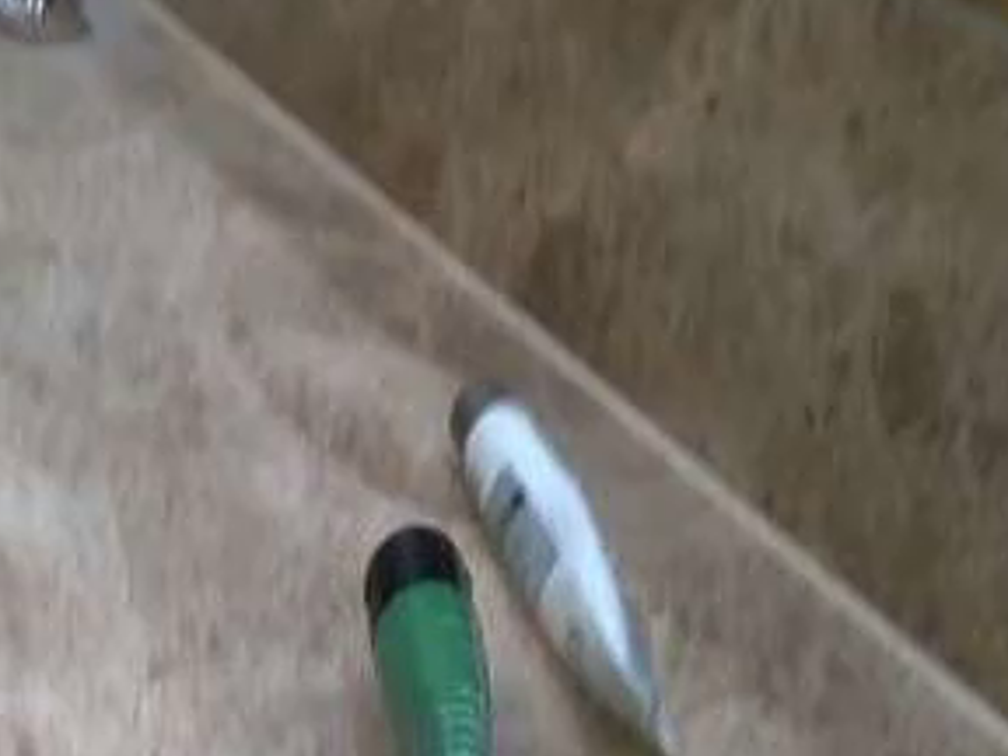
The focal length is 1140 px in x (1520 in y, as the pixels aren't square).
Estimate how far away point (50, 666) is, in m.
0.275
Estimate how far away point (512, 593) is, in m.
0.312
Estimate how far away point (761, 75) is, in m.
0.321
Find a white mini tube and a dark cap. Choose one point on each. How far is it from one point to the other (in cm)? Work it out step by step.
White mini tube: pixel (558, 579), depth: about 28.9 cm
Dark cap: pixel (411, 568), depth: about 25.3 cm
Gap across the image: about 3.8 cm
Depth gap = 28.9 - 25.3 = 3.6 cm
Total distance = sqrt(gap across the image^2 + depth gap^2) = sqrt(3.8^2 + 3.6^2) = 5.2 cm
